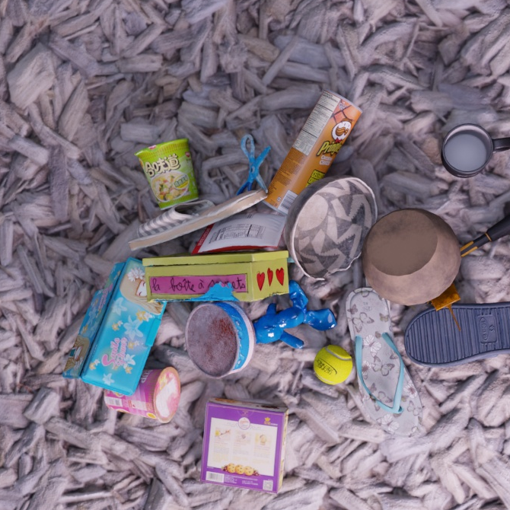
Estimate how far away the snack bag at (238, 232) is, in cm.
118.3
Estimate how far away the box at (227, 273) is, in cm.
116.6
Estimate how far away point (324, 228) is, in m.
1.113
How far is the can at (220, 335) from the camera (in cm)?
120.7
